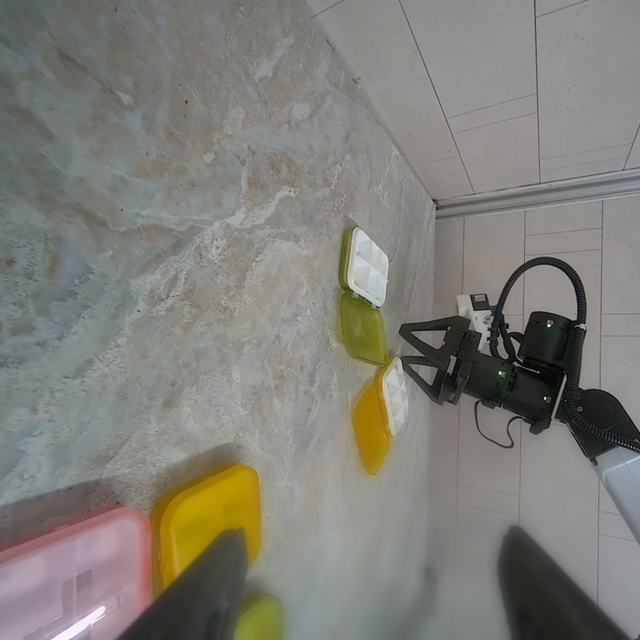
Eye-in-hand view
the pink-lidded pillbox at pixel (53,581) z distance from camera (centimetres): 15.8
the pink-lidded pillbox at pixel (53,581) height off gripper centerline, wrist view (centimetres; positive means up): -7.5
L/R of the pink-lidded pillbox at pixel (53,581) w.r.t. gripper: left
